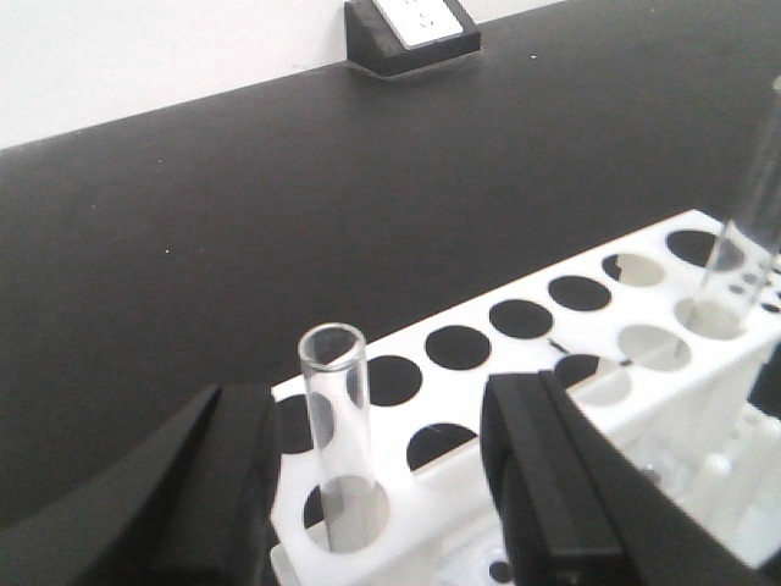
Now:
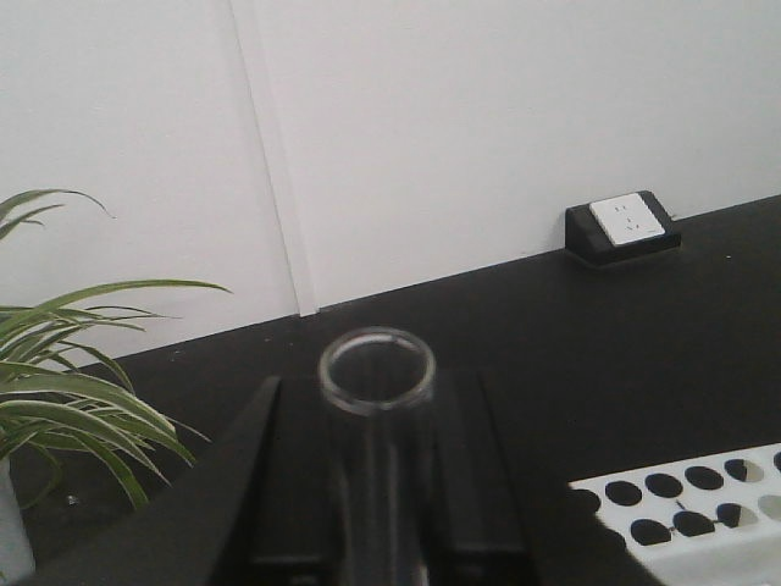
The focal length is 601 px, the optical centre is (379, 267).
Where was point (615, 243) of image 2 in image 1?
[407, 45]
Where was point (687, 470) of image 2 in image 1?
[550, 285]
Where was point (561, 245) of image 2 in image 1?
[343, 56]
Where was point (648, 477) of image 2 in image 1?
[493, 311]
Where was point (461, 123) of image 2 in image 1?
out of view
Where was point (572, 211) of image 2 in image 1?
[353, 5]
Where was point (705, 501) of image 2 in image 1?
[593, 329]
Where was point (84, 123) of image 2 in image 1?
out of view
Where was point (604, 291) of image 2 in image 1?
[398, 102]
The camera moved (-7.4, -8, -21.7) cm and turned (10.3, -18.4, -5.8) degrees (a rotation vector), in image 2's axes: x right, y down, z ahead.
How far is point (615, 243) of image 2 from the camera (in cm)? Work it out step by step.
In image 1: (407, 45)
Lens distortion: small
Corrected for the turn = (407, 45) rotated by (-10.3, 18.4, 5.8) degrees = (622, 164)
Shift in y = 164 − 243 = -79 px
Pixels from centre = 164 − 267 = -103 px
Depth = (focal length × move down − pixels from centre × move ahead) ÷ shift = (601 × (-8) − (-103) × (-21.7)) ÷ (-79) = (-4808 − 2235.1) ÷ (-79) = -7043.1 ÷ (-79) = 89.2 cm
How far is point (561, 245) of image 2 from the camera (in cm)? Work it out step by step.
In image 1: (343, 56)
Lens distortion: small
Corrected for the turn = (343, 56) rotated by (-10.3, 18.4, 5.8) degrees = (553, 174)
Shift in y = 174 − 245 = -71 px
Pixels from centre = 174 − 267 = -93 px
Depth = (focal length × move down − pixels from centre × move ahead) ÷ shift = (601 × (-8) − (-93) × (-21.7)) ÷ (-71) = (-4808 − 2018.1) ÷ (-71) = -6826.1 ÷ (-71) = 96.1 cm
